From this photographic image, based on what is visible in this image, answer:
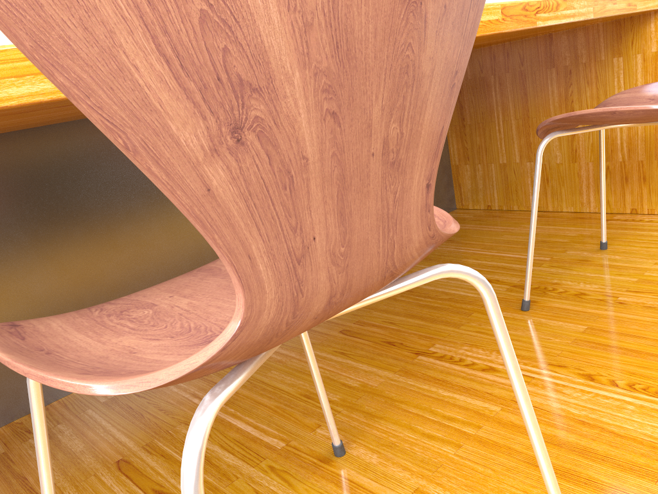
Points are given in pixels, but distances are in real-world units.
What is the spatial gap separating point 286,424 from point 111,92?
2.63 ft

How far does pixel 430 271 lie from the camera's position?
477 millimetres

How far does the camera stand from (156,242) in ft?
4.40

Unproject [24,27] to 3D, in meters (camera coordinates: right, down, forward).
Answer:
(-0.12, -0.09, 0.22)

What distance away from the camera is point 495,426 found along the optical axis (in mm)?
852

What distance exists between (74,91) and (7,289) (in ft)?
3.45

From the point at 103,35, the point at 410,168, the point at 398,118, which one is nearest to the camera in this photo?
the point at 103,35

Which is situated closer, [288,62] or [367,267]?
[288,62]

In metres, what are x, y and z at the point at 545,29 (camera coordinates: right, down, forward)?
(0.50, -0.50, 1.31)

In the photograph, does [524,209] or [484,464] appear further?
[524,209]

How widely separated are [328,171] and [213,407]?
0.15 metres

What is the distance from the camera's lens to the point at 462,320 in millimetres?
1218

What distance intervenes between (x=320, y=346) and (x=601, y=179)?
31.1 inches

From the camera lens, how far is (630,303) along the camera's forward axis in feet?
3.78

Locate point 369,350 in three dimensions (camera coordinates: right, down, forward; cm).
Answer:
(8, 21, 117)

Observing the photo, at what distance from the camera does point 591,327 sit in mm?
1087

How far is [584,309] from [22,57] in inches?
42.4

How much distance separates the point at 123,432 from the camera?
1.04 metres

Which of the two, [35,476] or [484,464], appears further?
[35,476]

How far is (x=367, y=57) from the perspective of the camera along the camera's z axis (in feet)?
1.11

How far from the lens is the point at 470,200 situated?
2.09 metres

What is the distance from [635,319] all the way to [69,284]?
3.75ft

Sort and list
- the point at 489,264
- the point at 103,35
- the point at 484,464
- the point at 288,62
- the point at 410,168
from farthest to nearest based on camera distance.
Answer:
the point at 489,264 → the point at 484,464 → the point at 410,168 → the point at 288,62 → the point at 103,35
